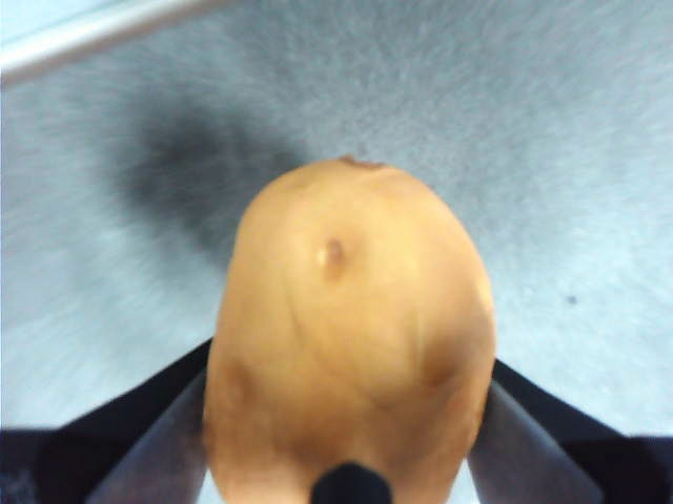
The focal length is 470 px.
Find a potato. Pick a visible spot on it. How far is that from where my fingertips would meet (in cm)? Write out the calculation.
Where the fingertips would meet: at (344, 341), depth ≈ 13.4 cm
Potato: at (353, 336), depth ≈ 7.7 cm
Forward = object depth - fingertip depth = 7.7 - 13.4 = -5.7 cm
Right of the fingertips ≈ 0.2 cm
Down from the fingertips ≈ -1.2 cm
Straight-line distance = √(forward² + right² + down²) = √((-5.7)² + 0.2² + (-1.2)²) = 5.8 cm
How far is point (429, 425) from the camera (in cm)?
8.0
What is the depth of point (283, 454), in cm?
7.7
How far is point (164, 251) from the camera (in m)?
0.15
